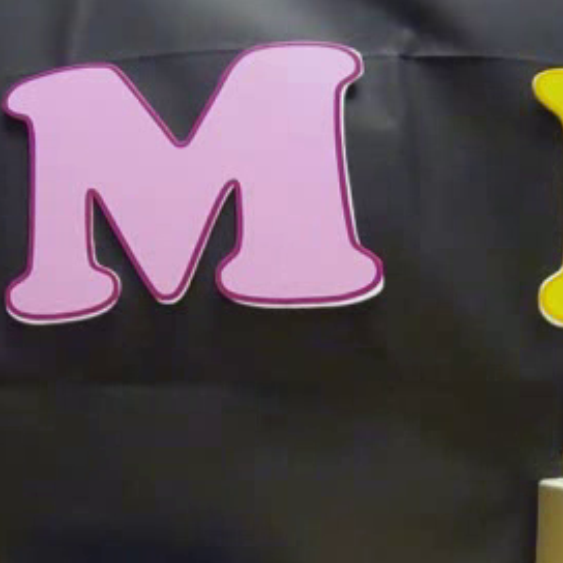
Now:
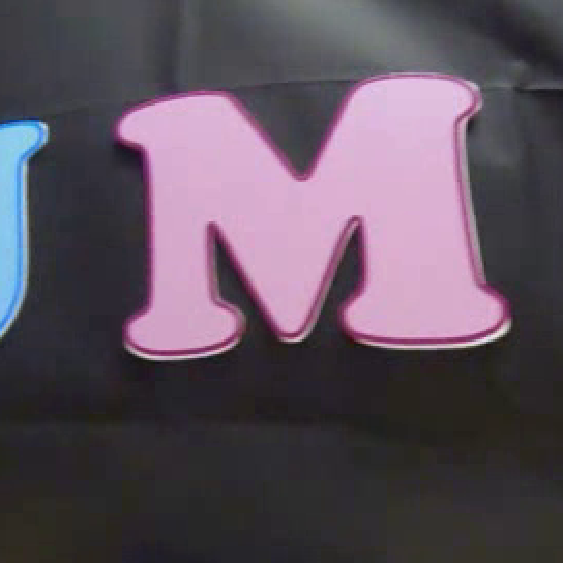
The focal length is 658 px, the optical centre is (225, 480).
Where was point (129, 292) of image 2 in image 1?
[11, 259]
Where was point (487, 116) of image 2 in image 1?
[369, 83]
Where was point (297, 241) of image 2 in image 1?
[174, 205]
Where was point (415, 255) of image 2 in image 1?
[290, 217]
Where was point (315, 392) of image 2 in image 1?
[192, 354]
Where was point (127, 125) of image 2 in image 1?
[15, 97]
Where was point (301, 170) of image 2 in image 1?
[181, 137]
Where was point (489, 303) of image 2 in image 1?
[364, 262]
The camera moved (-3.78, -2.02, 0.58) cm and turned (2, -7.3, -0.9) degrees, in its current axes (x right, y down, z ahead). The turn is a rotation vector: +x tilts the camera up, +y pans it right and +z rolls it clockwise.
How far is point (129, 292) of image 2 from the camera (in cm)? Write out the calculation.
Match in image 1: (11, 259)
Lens distortion: too large to triangulate
Depth ≈ 64.8 cm
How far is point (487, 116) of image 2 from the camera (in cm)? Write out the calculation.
Match in image 1: (369, 83)
Lens distortion: too large to triangulate
Depth ≈ 50.6 cm
